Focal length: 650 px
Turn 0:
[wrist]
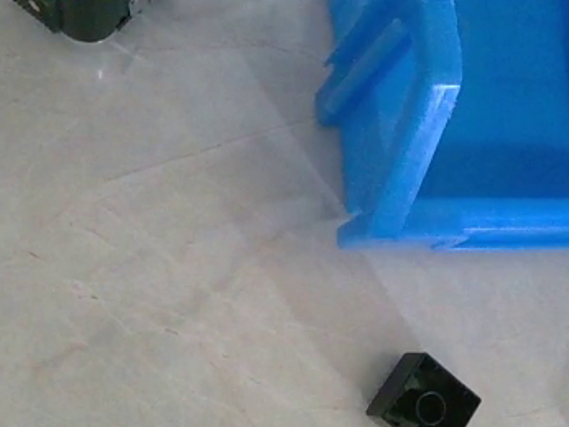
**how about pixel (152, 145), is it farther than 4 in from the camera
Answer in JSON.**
{"result": true}

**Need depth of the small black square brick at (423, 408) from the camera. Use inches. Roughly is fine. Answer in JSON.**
{"result_in": 10}

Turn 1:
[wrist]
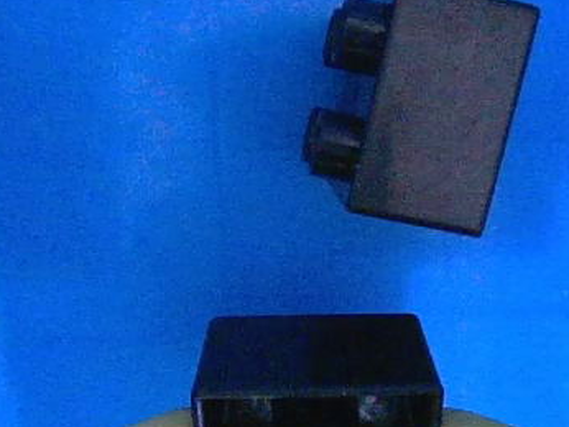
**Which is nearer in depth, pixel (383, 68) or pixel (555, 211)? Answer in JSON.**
{"result": "pixel (383, 68)"}

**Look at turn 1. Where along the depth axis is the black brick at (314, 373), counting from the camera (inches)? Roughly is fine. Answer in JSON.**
{"result_in": 3}

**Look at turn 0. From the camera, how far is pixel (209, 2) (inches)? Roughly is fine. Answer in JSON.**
{"result_in": 11}

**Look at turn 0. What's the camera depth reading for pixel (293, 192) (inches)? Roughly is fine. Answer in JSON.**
{"result_in": 11}

